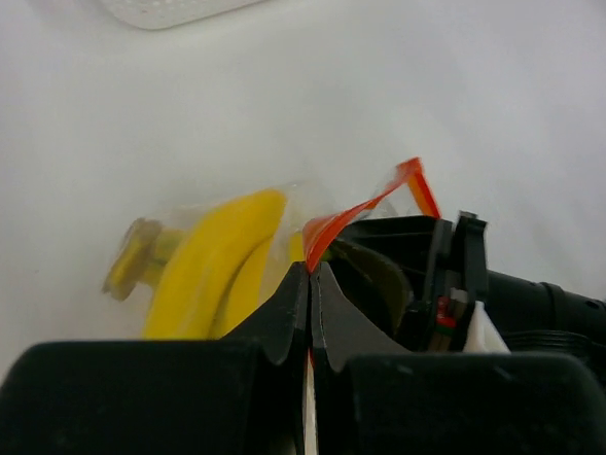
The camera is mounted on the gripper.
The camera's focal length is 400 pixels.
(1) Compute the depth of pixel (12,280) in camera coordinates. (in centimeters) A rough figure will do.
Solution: 34 cm
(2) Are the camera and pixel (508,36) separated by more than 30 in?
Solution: no
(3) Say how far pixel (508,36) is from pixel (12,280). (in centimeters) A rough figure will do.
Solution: 62 cm
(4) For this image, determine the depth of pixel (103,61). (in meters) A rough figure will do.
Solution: 0.40 m
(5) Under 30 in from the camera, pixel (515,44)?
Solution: yes
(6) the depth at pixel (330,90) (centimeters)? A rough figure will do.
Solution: 44 cm
